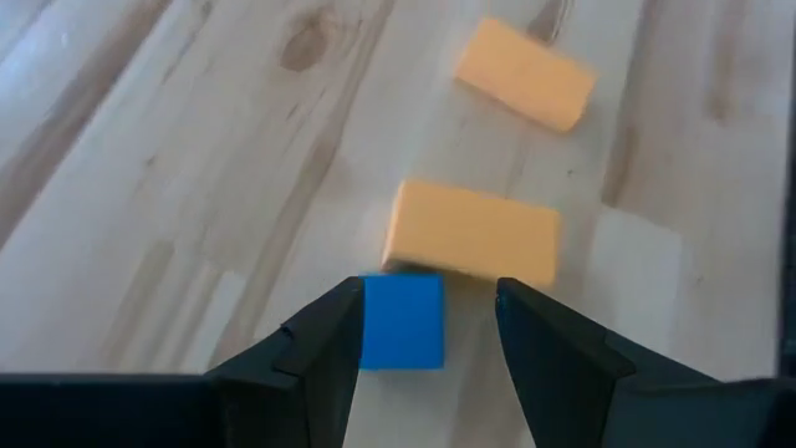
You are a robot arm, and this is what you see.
best vertical move in the frame to get away from the small blue cube at pixel (401,320): up
The vertical direction in the picture that takes the orange rectangular block at pixel (473,233) to the small blue cube at pixel (401,320) is down.
Best lateral move for the gripper to clear the small blue cube at pixel (401,320): right.
The sideways direction that takes the gripper toward the orange rectangular block at pixel (473,233) is right.
